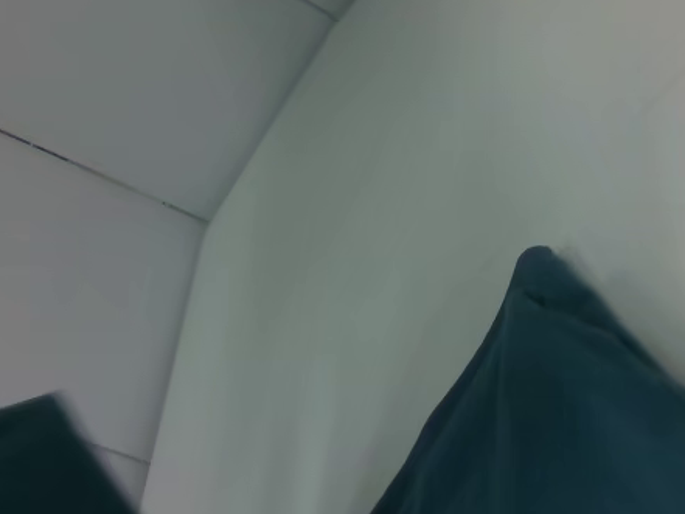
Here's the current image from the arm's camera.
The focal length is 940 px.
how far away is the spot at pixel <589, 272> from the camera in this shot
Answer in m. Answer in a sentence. Looking through the camera, the spot at pixel <589, 272> is about 0.408 m away.
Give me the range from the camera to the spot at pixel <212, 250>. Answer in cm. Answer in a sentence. From where the picture was taken, the spot at pixel <212, 250> is about 123.7 cm away.
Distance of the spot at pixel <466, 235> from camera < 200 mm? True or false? false
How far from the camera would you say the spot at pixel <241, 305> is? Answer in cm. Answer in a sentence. Relative to the camera, the spot at pixel <241, 305> sits at a depth of 96.1 cm.
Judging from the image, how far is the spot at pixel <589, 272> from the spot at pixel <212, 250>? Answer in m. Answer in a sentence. The estimated distance from the spot at pixel <212, 250> to the spot at pixel <589, 272> is 0.875 m.
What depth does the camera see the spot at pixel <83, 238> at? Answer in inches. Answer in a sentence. Relative to the camera, the spot at pixel <83, 238> sits at a depth of 46.7 in.
